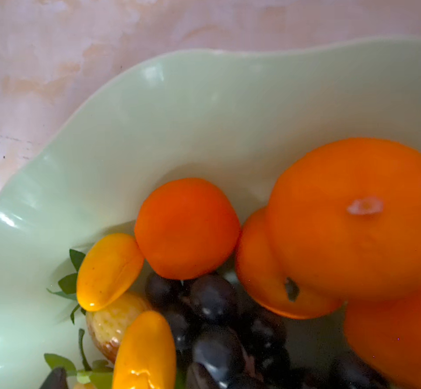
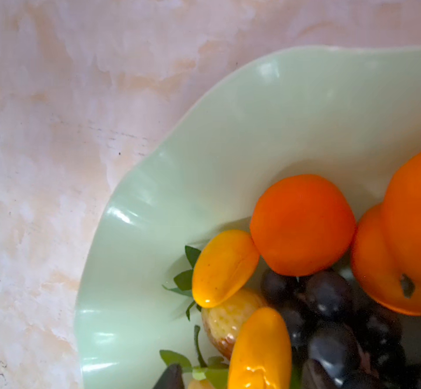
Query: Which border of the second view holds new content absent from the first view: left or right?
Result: left
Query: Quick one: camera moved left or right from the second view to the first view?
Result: right
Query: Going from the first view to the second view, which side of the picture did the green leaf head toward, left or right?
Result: right
